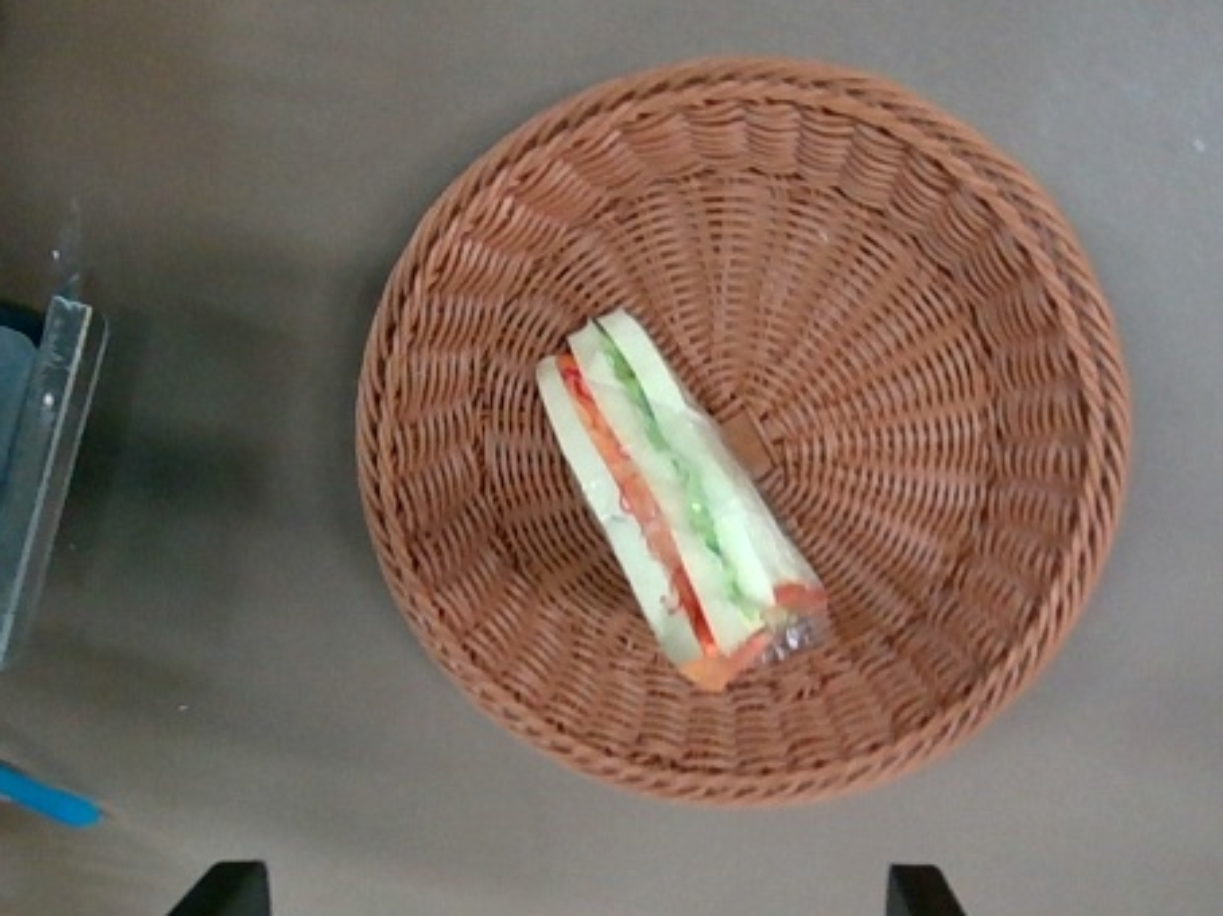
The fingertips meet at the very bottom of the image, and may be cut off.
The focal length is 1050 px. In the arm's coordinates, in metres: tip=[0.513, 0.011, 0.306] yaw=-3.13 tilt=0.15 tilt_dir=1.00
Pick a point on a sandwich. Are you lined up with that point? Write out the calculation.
Sandwich: pixel (685, 534)
Spot straight below the gripper: (676, 523)
Gap right in the picture ≈ 0.004 m
Gap up in the picture ≈ -0.003 m
Picture right, in the arm's axes = (cos(yaw), sin(yaw)) = (cos(-3.13), sin(-3.13)) = (-1.000, -0.012)
Picture up, in the arm's axes = (-sin(yaw), cos(yaw)) = (0.012, -1.000)
Move = gap right × picture right + gap up × picture up = 0.004 × (-1.000, -0.012) + (-0.003) × (0.012, -1.000) = (-0.004, 0.003) m
Target = tip + move = (0.513, 0.011) + (-0.004, 0.003) = (0.509, 0.014) m
Length of the move = √((-0.004)² + 0.003²) = 0.005 m
Lined up (within 0.02 m)? 0.005 < 0.02, so yes
